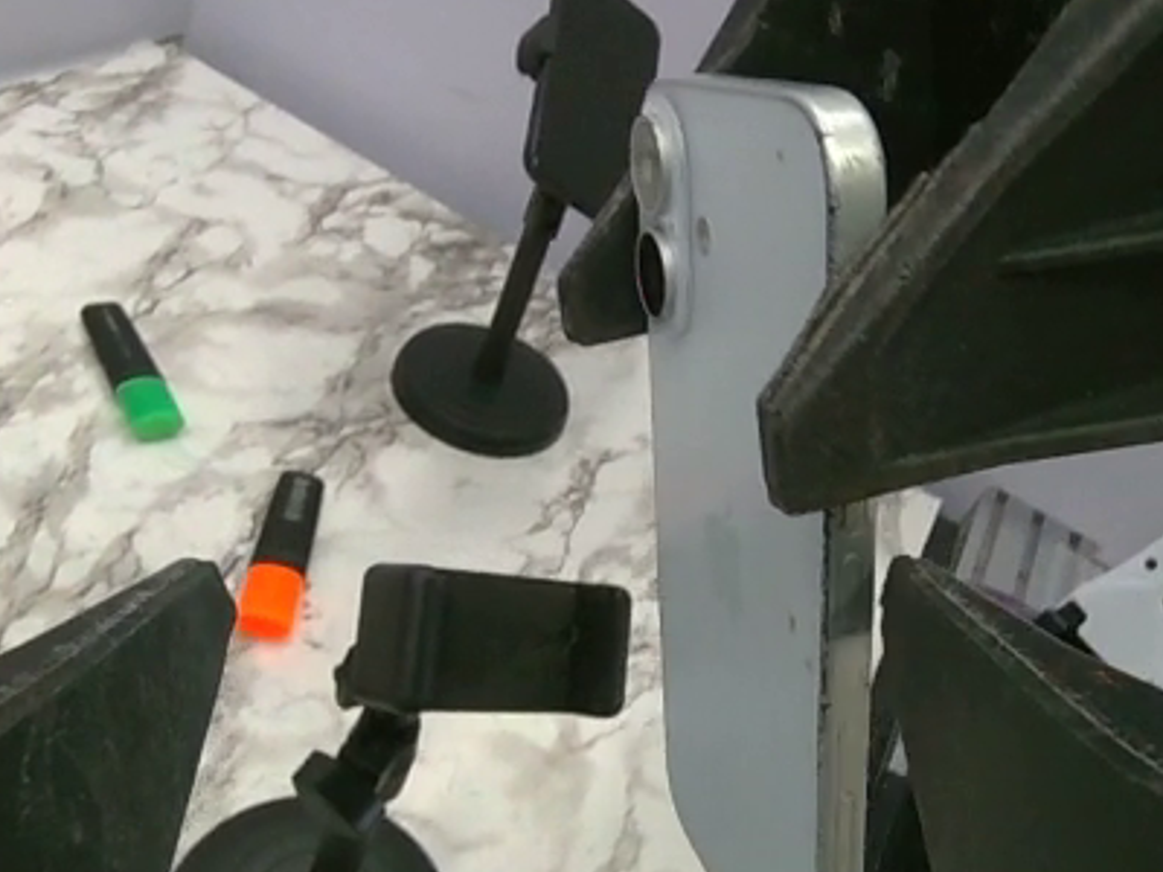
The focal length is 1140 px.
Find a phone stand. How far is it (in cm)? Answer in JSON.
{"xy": [475, 385], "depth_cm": 70.3}
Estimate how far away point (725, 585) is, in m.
0.18
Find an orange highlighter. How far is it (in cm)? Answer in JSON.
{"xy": [289, 527], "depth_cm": 56.7}
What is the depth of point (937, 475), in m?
0.13
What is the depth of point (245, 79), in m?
0.95
